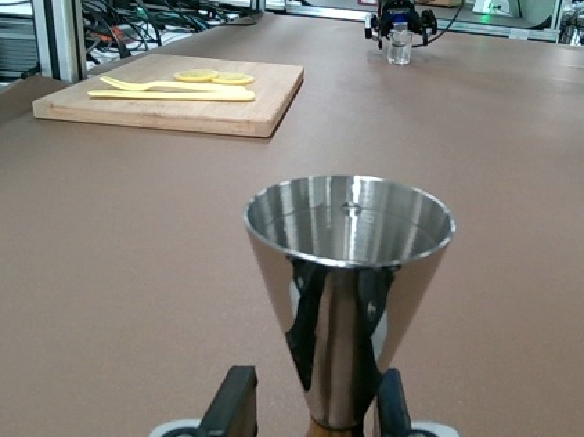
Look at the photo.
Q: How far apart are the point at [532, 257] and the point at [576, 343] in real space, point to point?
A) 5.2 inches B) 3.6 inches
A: B)
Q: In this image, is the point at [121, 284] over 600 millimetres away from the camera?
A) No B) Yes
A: A)
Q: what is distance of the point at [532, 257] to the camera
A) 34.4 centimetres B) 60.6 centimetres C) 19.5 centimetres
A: A)
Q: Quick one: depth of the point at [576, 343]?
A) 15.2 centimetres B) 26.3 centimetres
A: B)
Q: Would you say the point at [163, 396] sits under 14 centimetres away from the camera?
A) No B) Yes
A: A)
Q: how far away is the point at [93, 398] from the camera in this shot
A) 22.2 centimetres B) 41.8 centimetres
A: A)
